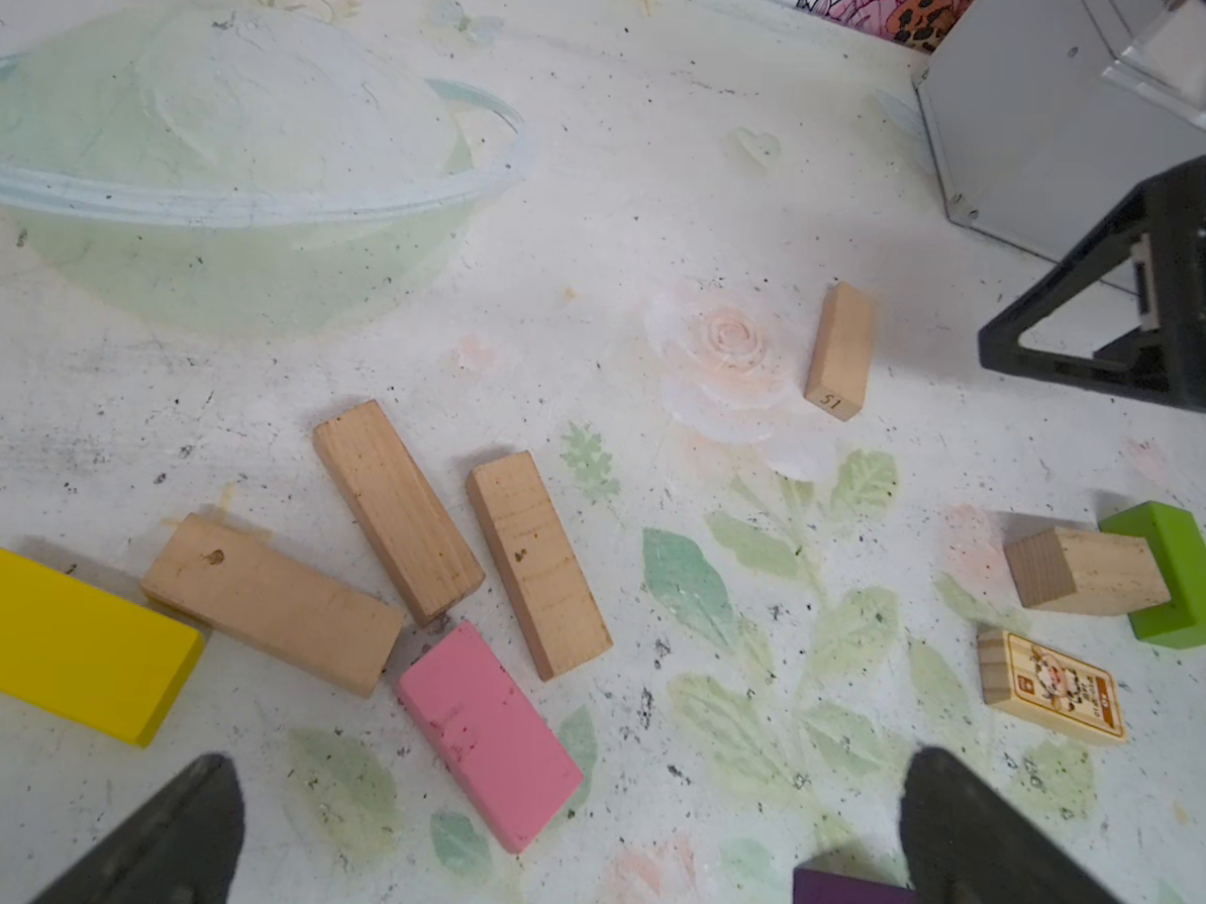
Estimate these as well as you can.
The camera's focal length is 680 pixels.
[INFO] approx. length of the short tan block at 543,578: 74 millimeters
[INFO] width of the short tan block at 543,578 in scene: 27 millimeters
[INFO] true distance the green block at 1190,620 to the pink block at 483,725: 334 millimeters
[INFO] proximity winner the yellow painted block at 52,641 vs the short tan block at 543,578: The yellow painted block
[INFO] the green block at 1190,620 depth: 319 millimeters
